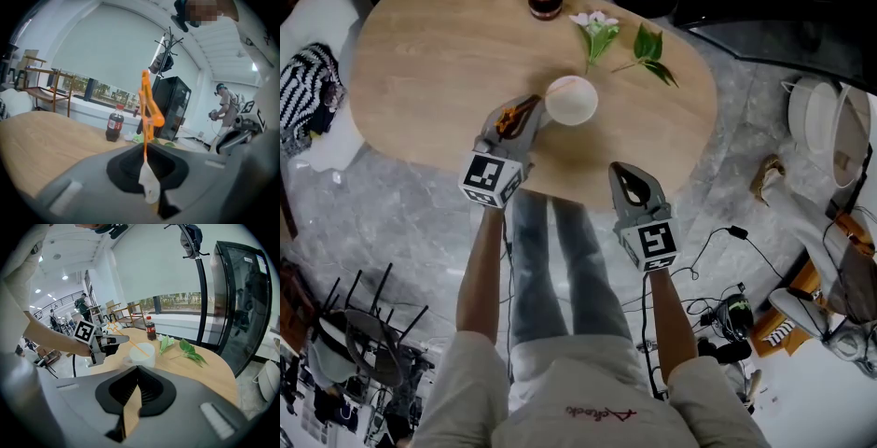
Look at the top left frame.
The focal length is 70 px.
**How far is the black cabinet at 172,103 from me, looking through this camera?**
66.7 centimetres

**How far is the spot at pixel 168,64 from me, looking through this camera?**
62.3 centimetres

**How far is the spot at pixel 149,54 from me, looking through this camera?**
101.7 centimetres

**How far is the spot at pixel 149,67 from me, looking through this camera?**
66.9 centimetres

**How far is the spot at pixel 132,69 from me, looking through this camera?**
99.0 centimetres

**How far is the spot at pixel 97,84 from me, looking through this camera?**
93.5 centimetres

